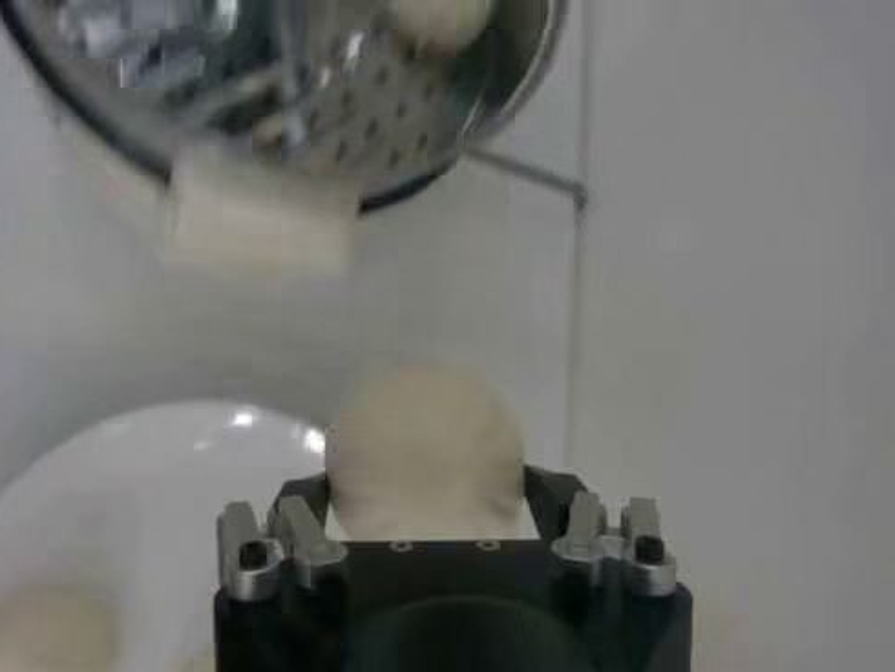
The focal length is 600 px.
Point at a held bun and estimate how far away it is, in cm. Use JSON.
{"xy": [421, 441], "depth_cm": 23.1}
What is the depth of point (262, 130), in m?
0.33
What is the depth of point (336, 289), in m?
0.49
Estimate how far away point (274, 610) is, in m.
0.14
